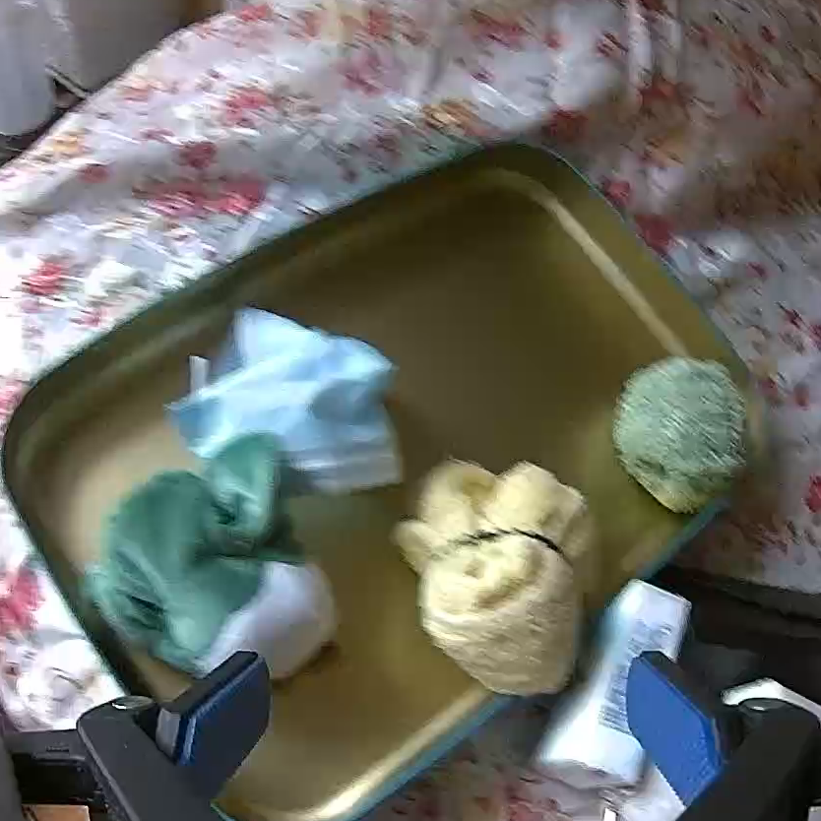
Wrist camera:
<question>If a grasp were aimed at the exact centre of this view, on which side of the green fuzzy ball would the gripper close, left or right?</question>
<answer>left</answer>
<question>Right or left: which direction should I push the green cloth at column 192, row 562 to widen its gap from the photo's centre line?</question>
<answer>left</answer>
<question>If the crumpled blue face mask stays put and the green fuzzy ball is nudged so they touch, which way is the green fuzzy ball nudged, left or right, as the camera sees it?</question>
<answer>left</answer>
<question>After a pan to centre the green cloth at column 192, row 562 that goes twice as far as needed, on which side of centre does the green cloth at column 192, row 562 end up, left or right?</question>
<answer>right</answer>
